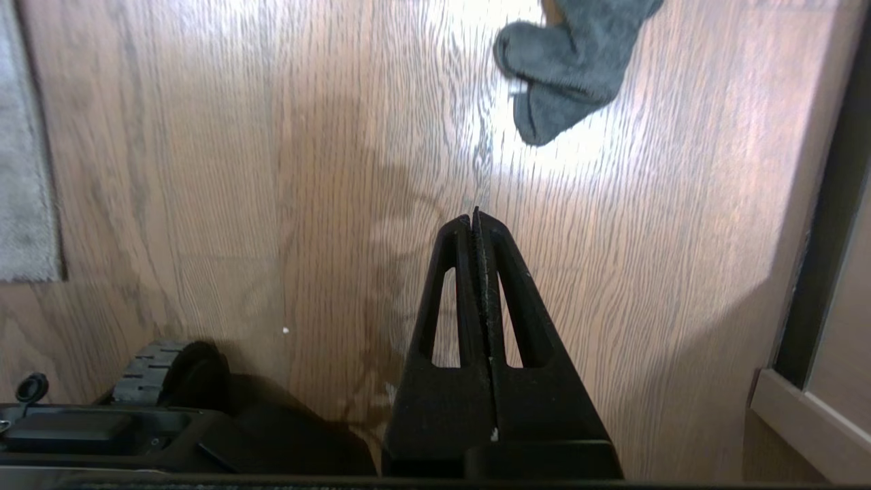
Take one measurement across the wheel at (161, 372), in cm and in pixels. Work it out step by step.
True span ≈ 12.7 cm
Edges: (124, 371), (229, 376)
Span in the image = √((229 − 124)² + (376 − 371)²) = 105 px
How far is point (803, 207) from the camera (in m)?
0.52
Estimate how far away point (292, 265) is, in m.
0.54
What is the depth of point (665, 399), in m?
0.58
